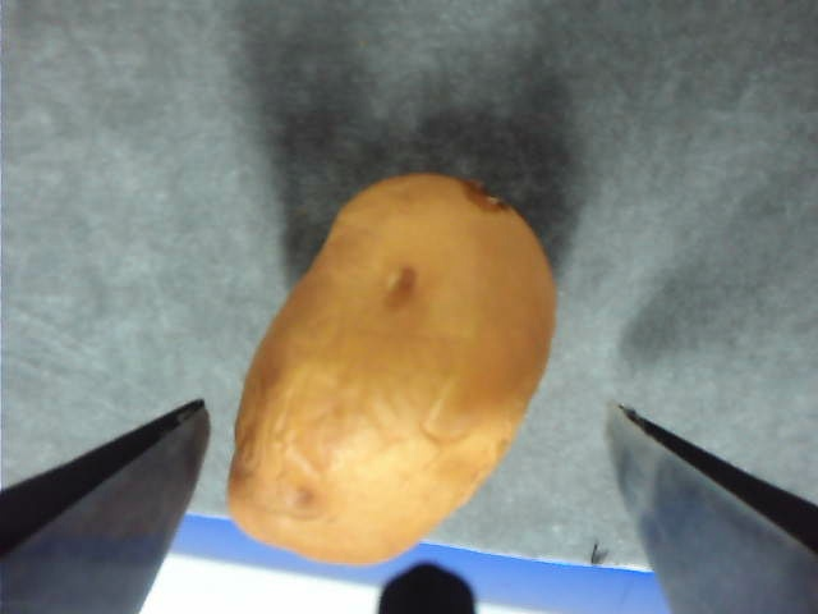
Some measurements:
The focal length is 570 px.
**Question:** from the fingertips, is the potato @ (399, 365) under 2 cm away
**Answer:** no

